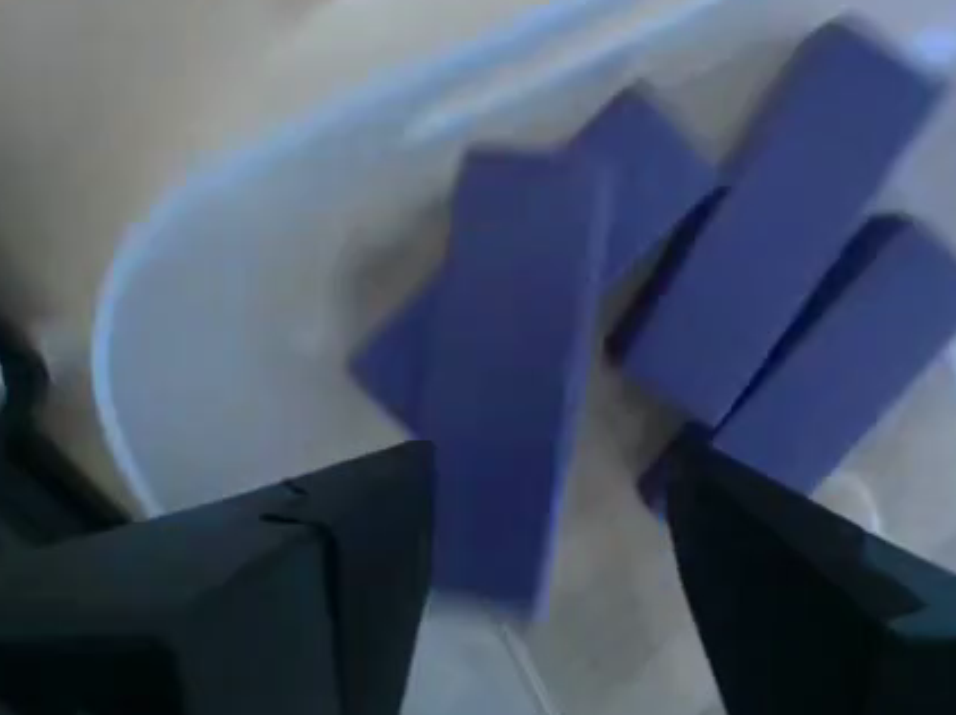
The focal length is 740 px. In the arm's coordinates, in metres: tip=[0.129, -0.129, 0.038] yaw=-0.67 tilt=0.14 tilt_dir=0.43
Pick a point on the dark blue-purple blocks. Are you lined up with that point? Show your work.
Dark blue-purple blocks: at (748, 250)
Going straight down, the gripper lands at: (541, 447)
Offset right in the picture ≈ 0.039 m
Offset up in the picture ≈ 0.030 m
Picture right, in the arm's axes = (cos(yaw), sin(yaw)) = (cos(-0.67), sin(-0.67)) = (0.784, -0.621)
Picture up, in the arm's axes = (-sin(yaw), cos(yaw)) = (0.621, 0.784)
Move = offset right · picture right + offset up · picture up = 0.039 · (0.784, -0.621) + 0.030 · (0.621, 0.784) = (0.049, -0.001) m
Target = tip + move = (0.129, -0.129) + (0.049, -0.001) = (0.178, -0.130) m
Distance to move = √(0.049² + (-0.001)²) = 0.049 m
Lined up (within 0.02 m)? 0.049 ≥ 0.02, so no
